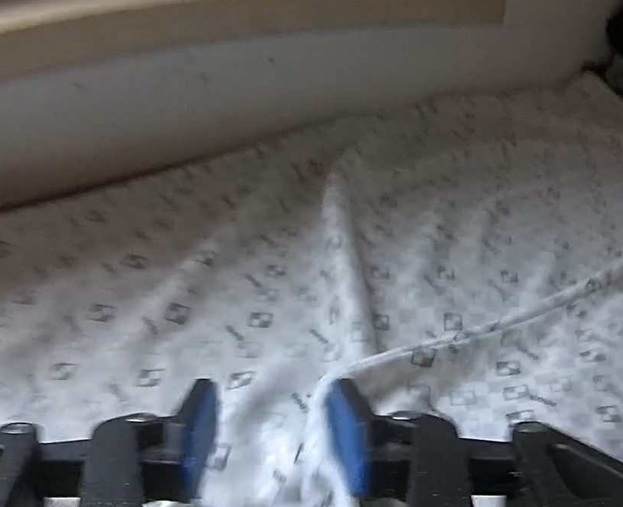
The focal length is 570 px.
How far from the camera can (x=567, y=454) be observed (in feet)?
0.27

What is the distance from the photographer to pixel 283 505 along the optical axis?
16.0 cm

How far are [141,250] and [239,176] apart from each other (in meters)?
0.09

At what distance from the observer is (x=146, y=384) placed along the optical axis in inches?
7.80

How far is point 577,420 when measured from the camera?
18.6 cm

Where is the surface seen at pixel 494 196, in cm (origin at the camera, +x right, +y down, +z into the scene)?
(11.3, -3.5, 33.3)

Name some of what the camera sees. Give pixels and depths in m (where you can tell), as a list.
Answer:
- thin piped hem (568, 294): 0.250 m
- window sill (112, 17)

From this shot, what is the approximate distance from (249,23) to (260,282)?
147 millimetres

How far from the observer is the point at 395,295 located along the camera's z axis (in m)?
0.24

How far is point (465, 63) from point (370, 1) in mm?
161

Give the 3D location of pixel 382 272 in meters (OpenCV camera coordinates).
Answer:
(0.032, 0.009, 0.257)

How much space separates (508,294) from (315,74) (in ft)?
0.69

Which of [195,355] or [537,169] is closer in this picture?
[195,355]

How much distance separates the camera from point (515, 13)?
468mm

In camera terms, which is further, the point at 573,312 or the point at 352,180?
the point at 352,180

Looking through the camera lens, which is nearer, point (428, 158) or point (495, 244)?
point (495, 244)

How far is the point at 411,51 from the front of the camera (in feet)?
1.38

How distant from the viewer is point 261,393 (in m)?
0.20
